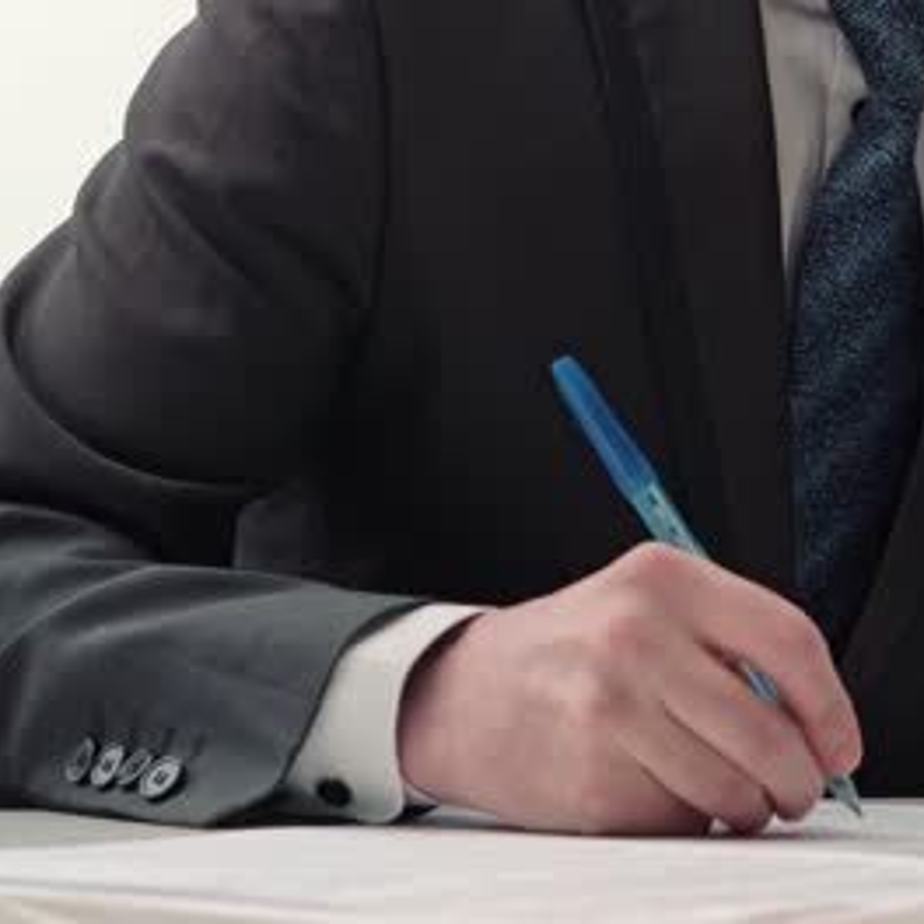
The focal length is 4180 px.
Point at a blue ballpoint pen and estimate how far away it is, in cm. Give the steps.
Pixel: (652, 505)
Edge pixels: (558, 362), (855, 813)
Size in the image = sqrt((855 - 558)**2 + (813 - 362)**2) = 540 px
Actual size ~ 14.4 cm
Depth = focal length * actual size / size in the image = 4180 * 14.4 / 540 = 111.5 cm
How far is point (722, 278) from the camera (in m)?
1.273
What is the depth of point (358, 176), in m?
1.260
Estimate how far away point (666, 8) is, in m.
1.297
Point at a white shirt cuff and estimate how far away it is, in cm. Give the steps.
Pixel: (365, 722)
Edge pixels: (323, 817), (425, 607)
Size in the image = sqrt((425 - 323)**2 + (817 - 607)**2) = 233 px
Actual size ~ 5.9 cm
Depth = focal length * actual size / size in the image = 4180 * 5.9 / 233 = 105.8 cm
